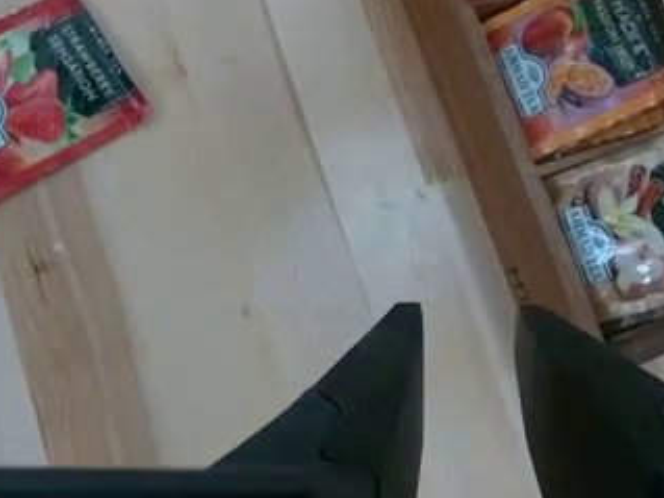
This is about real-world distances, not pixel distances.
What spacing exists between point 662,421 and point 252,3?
0.931 ft

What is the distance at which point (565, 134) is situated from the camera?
271 millimetres

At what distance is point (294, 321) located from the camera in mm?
287

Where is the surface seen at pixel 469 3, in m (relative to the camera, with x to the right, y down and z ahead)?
(0.057, -0.103, 0.273)

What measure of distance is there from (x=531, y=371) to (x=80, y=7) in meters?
0.266

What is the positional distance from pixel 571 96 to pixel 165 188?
172 mm

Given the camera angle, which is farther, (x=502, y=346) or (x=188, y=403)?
(x=502, y=346)

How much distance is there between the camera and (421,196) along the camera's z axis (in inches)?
12.02

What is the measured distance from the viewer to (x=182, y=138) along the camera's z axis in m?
0.293

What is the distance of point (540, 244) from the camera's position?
0.267 metres

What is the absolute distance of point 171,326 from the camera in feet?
0.918

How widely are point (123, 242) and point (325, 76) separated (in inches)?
4.47

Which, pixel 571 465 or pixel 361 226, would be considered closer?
pixel 571 465

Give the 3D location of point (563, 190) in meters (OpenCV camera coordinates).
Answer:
(0.096, -0.024, 0.271)

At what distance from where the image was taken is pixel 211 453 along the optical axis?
0.274 meters

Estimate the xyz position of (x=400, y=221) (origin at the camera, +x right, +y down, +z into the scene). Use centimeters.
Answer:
(3.1, -1.2, 30.2)

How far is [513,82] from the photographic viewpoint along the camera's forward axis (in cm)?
27.9

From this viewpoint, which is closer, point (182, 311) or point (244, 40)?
point (182, 311)

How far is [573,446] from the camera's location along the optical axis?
0.257 ft

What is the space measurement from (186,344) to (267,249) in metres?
0.050

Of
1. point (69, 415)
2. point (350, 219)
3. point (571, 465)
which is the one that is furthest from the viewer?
point (350, 219)

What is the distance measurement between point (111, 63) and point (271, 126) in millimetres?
70

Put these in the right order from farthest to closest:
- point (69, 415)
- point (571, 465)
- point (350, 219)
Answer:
1. point (350, 219)
2. point (69, 415)
3. point (571, 465)
